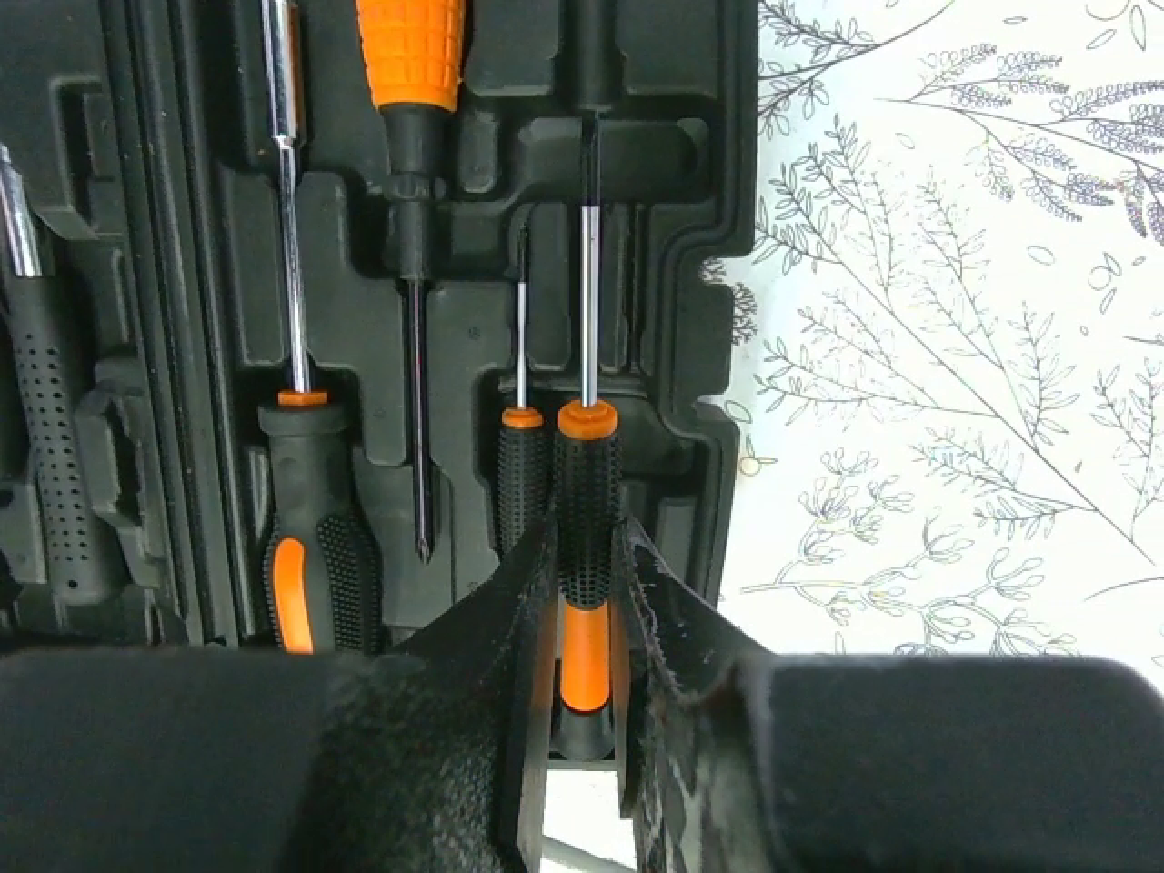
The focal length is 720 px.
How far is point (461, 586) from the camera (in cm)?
20.8
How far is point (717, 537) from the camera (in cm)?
18.9
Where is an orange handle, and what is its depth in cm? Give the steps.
Position in the image: (413, 37)
Opposite edges: (364, 56), (461, 56)
Span in the image = 461 − 364 = 97 px
Actual span ≈ 2.3 cm
Distance = focal length × actual span ÷ span in the image = 720 × 2.3 ÷ 97 = 17.1 cm
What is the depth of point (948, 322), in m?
0.195
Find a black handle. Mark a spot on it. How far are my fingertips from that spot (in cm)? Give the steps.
Where the fingertips would meet: at (585, 533), depth ≈ 14.9 cm
Black handle: at (86, 564), depth ≈ 22.6 cm
Ahead = object depth − fingertip depth = 22.6 − 14.9 = 7.7 cm
Right of the fingertips ≈ -16.0 cm
Down from the fingertips ≈ 2.0 cm
Total distance = √(ahead² + right² + down²) = √(7.7² + (-16.0)² + 2.0²) = 17.9 cm
